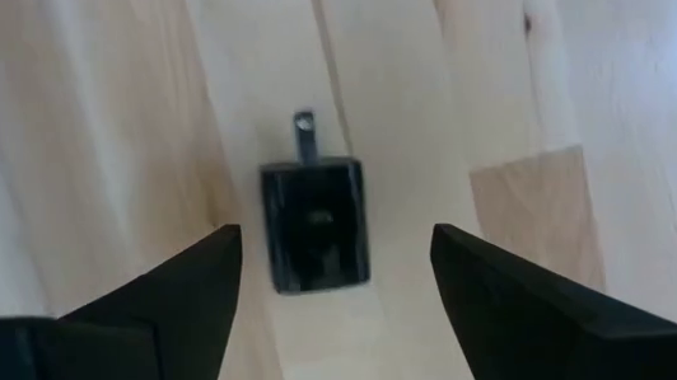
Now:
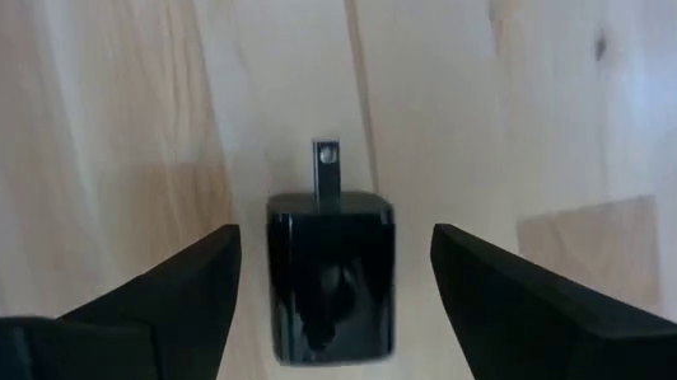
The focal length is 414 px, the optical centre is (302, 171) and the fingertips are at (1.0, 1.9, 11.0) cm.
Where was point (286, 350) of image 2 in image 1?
[283, 282]
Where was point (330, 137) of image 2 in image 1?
[305, 108]
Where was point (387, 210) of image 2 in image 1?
[356, 164]
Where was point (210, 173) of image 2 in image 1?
[210, 151]
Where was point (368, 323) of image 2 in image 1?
[346, 256]
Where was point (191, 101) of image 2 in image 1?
[189, 90]
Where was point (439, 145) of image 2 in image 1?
[398, 111]
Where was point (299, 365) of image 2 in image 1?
[294, 293]
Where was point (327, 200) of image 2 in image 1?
[307, 158]
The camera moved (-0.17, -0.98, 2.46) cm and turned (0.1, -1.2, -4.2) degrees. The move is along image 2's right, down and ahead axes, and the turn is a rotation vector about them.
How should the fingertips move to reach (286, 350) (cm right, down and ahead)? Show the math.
In image 1: (283, 282)
Lens distortion: small
Corrected for the turn = (283, 282) rotated by (-0.1, 1.2, 4.2) degrees = (284, 281)
Shift in y = 281 - 350 = -69 px
Pixels from centre = 281 - 171 = 110 px
Depth = (focal length * move down - pixels from centre * move ahead) / shift = (414 * (-0.98) - 110 * 2.46) / (-69) = (-405.72 - 270.6) / (-69) = -676.32 / (-69) = 9.8 cm
Right of the camera = (x - centre x) * depth / focal length = (286 - 302) * 9.8 / 414 = -0.4 cm
Down from the camera = (y - centre y) * depth / focal length = (350 - 171) * 9.8 / 414 = 4.2 cm
Offset = (right, down, depth) - fingertips = (-0.4, 4.2, 9.8) - (1.0, 1.9, 11.0) = (-1.4, 2.3, -1.2) cm
If I closed now, would that point be between the fingertips? no
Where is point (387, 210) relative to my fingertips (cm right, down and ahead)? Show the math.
In image 1: (356, 164)
Lens distortion: small
Corrected for the turn = (356, 164) rotated by (-0.1, 1.2, 4.2) degrees = (365, 169)
Shift in y = 169 - 210 = -41 px
Pixels from centre = 169 - 171 = -2 px
Depth = (focal length * move down - pixels from centre * move ahead) / shift = (414 * (-0.98) - (-2) * 2.46) / (-41) = (-405.72 - (-4.92)) / (-41) = -400.8 / (-41) = 9.8 cm
Right of the camera = (x - centre x) * depth / focal length = (387 - 302) * 9.8 / 414 = 2.0 cm
Down from the camera = (y - centre y) * depth / focal length = (210 - 171) * 9.8 / 414 = 0.9 cm
Offset = (right, down, depth) - fingertips = (2.0, 0.9, 9.8) - (1.0, 1.9, 11.0) = (1.0, -1.0, -1.2) cm
If I closed now, would that point be between the fingertips? maybe
